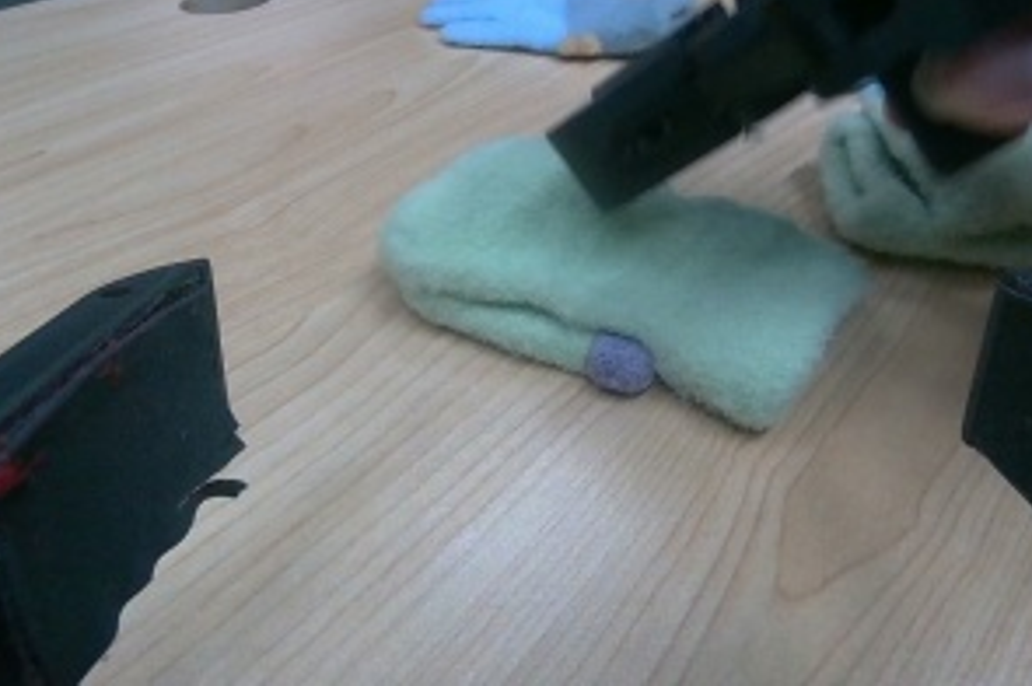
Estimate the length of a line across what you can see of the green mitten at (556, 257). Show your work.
True size ≈ 10.5 cm
Edges: (401, 205), (822, 347)
Size in the image = sqrt((822 - 401)^2 + (347 - 205)^2) = 444 px
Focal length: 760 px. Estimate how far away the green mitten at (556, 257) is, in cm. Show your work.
Depth = focal length * true size / size in the image = 760 * 10.5 / 444 = 18.0 cm
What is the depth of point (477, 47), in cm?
34.9
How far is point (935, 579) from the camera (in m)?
0.138
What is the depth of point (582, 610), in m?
0.134
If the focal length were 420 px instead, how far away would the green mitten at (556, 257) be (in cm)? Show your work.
Depth = focal length * true size / size in the image = 420 * 10.5 / 444 = 9.9 cm
